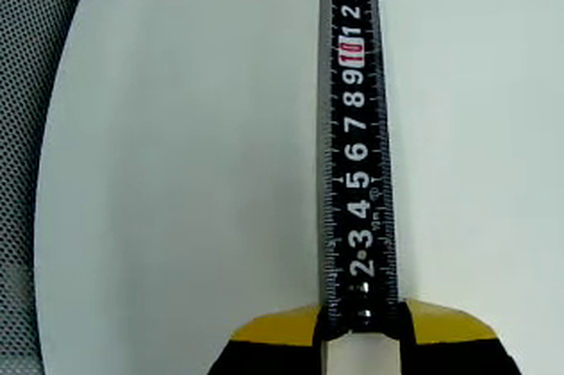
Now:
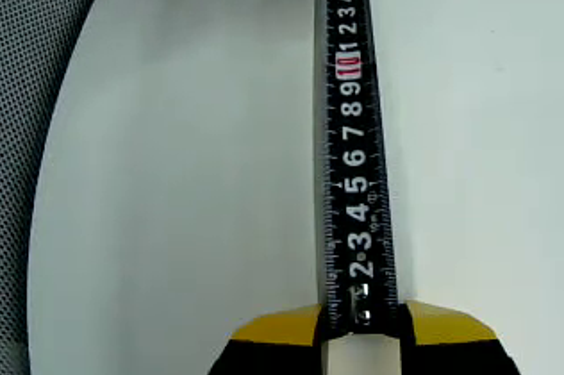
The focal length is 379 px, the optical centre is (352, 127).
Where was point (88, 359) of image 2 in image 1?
[89, 220]
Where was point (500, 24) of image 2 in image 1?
out of view
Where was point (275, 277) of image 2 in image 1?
[277, 108]
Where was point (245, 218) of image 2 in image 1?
[252, 61]
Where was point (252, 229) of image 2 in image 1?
[258, 69]
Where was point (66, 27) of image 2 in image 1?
out of view
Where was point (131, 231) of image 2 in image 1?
[144, 86]
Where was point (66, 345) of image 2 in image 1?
[69, 210]
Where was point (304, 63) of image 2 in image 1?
out of view
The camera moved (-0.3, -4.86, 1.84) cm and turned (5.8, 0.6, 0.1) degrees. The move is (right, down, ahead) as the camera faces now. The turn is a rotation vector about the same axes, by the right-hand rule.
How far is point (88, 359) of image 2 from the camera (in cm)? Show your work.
Same point in image 1: (89, 220)
Lens distortion: too large to triangulate
Estimated depth ~ 11.6 cm
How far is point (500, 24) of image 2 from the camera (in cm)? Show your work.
Same point in image 1: out of view, so can't triangulate
Estimated depth ~ 17.5 cm
